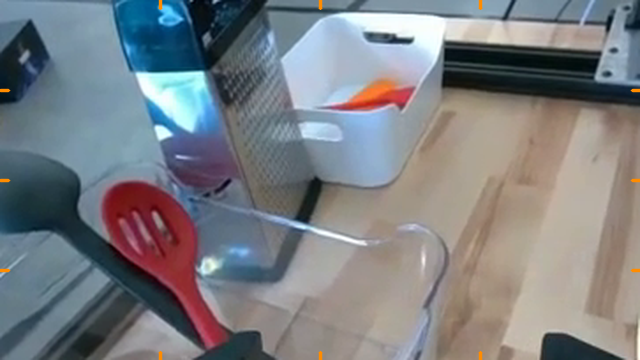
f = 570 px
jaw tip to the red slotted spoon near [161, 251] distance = 29.9 centimeters
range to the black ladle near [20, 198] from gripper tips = 34.7 centimeters
